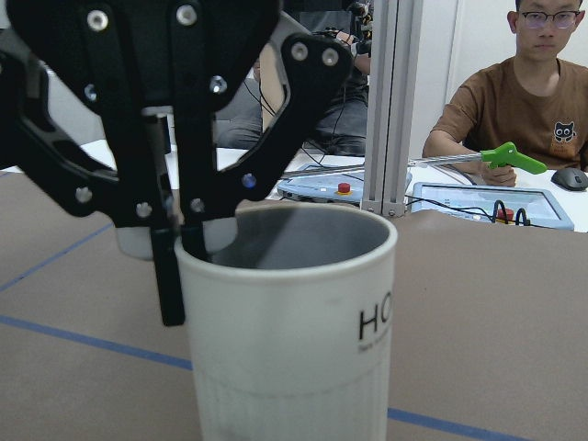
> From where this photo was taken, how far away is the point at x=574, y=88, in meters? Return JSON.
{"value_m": 1.315}
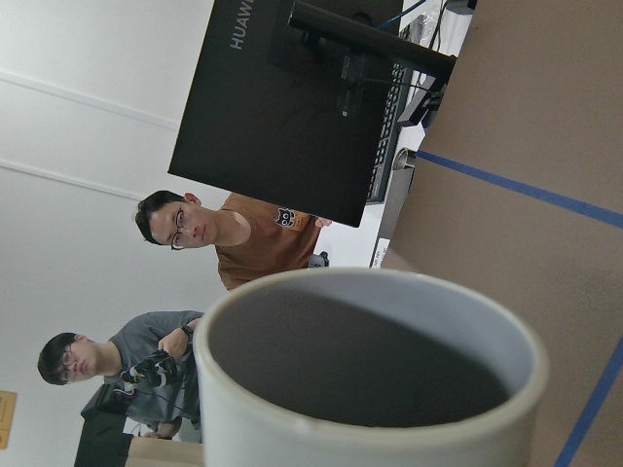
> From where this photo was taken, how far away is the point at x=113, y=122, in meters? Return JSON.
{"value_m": 2.328}
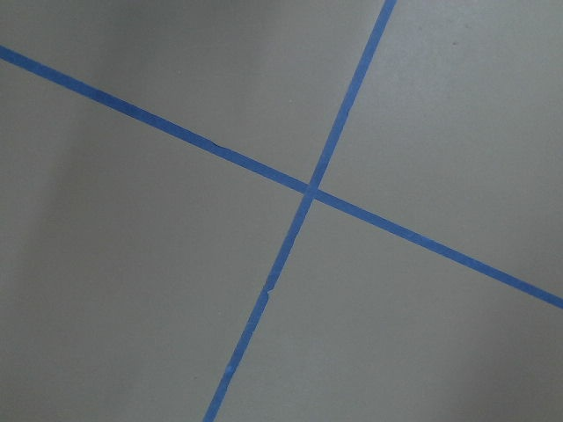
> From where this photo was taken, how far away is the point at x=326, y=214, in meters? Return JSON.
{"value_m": 0.388}
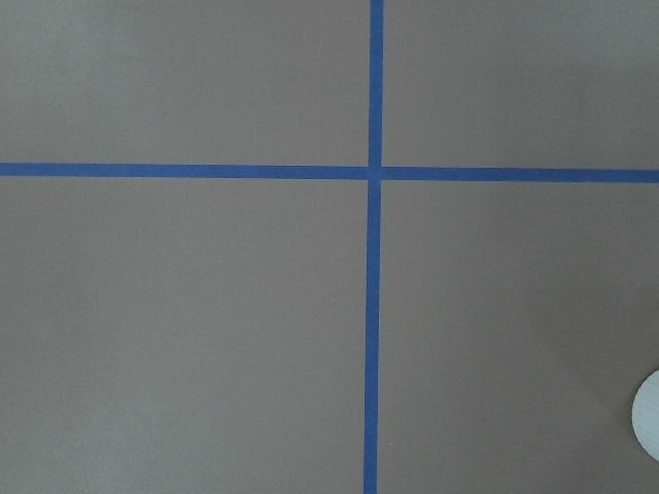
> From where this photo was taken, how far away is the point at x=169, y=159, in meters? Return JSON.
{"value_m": 0.357}
